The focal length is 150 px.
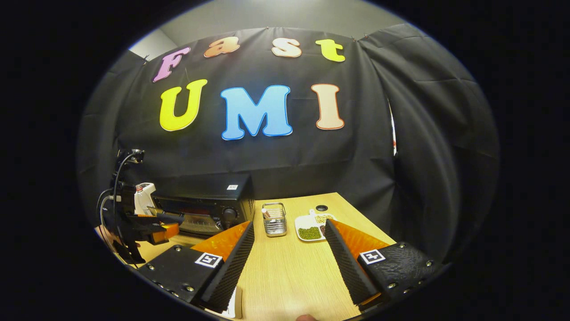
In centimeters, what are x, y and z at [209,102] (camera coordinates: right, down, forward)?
(-39.1, -34.9, 59.0)

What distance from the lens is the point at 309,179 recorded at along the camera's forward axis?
68.8 cm

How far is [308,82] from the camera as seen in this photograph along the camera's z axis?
62.5 centimetres

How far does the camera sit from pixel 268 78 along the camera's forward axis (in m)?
0.602

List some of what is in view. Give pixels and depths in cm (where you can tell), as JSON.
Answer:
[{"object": "oven", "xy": [200, 207], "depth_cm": 32.3}, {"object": "wire basket", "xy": [274, 218]}]

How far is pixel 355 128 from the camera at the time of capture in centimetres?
67.6

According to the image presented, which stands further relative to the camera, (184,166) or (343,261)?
(184,166)

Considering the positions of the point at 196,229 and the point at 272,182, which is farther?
the point at 272,182

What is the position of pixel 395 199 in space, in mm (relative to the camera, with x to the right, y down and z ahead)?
(657, 249, 651)

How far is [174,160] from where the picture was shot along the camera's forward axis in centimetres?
61.2

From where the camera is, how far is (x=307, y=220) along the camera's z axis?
0.458m

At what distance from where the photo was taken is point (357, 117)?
2.196 ft

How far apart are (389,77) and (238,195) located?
101.9 cm

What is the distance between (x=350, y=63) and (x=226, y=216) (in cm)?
107.1

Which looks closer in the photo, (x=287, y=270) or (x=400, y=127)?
(x=287, y=270)

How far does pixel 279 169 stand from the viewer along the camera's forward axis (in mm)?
670

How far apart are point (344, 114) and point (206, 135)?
0.707 meters

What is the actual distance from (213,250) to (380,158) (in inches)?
33.03
